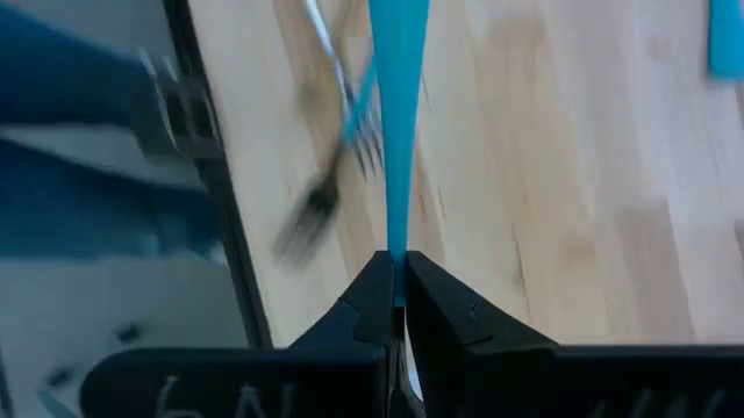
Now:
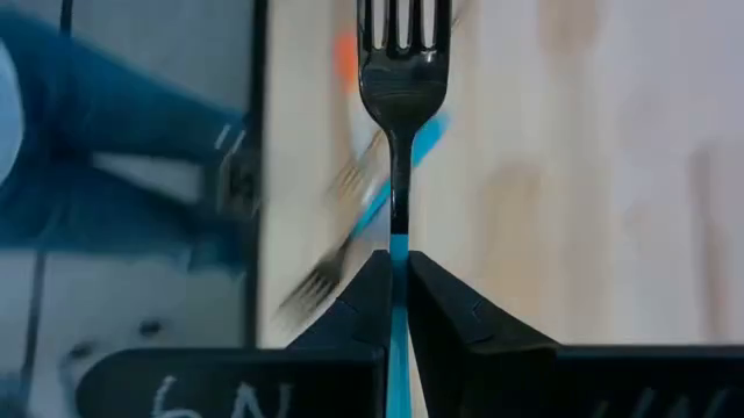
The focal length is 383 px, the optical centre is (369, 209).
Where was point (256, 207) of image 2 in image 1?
[216, 146]
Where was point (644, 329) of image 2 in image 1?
[684, 171]
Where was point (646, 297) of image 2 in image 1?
[682, 137]
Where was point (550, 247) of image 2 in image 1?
[569, 108]
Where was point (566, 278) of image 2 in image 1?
[593, 138]
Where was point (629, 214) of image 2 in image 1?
[651, 48]
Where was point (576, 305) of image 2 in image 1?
[608, 165]
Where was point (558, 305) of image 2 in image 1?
[589, 170]
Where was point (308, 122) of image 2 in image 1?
[253, 30]
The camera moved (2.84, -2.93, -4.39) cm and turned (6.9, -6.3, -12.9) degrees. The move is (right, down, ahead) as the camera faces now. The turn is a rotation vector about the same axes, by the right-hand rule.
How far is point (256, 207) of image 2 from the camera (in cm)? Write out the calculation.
In image 1: (216, 146)
Lens distortion: small
Corrected for the turn = (216, 146) rotated by (-6.9, 6.3, 12.9) degrees = (277, 167)
Shift in y = 167 - 207 = -40 px
Pixels from centre = 167 - 209 = -42 px
Depth = (focal length × move down - pixels from centre × move ahead) / shift = (383 × (-2.93) - (-42) × (-4.39)) / (-40) = (-1122.19 - 184.38) / (-40) = -1306.57 / (-40) = 32.7 cm
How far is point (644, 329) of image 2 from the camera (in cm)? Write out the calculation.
In image 1: (684, 171)
Lens distortion: small
Corrected for the turn = (684, 171) rotated by (-6.9, 6.3, 12.9) degrees = (760, 300)
Shift in x = 760 - 644 = 116 px
Pixels from centre = 760 - 369 = 391 px
Depth = (focal length × move right - pixels from centre × move ahead) / shift = (383 × 2.84 - 391 × (-4.39)) / 116 = (1087.72 - (-1716.49)) / 116 = 2804.21 / 116 = 24.2 cm
